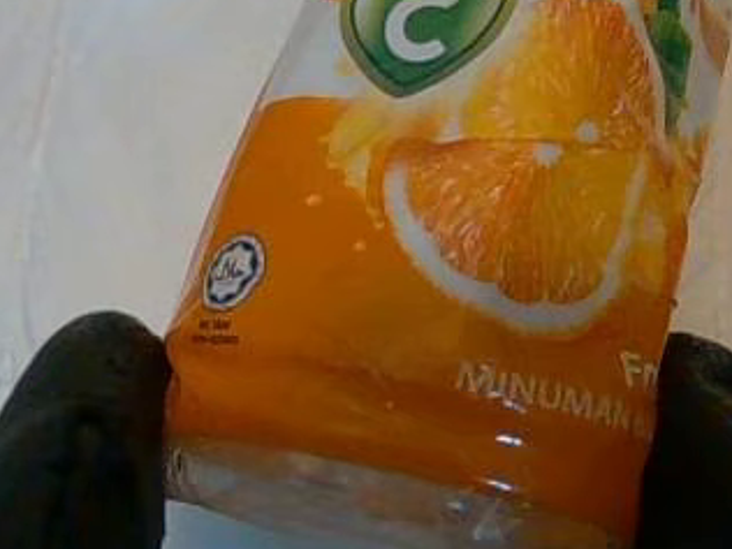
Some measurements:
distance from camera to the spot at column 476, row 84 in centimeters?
8.8cm
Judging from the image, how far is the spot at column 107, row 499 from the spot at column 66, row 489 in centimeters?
0.5cm
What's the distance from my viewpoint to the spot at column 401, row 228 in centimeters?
8.3cm
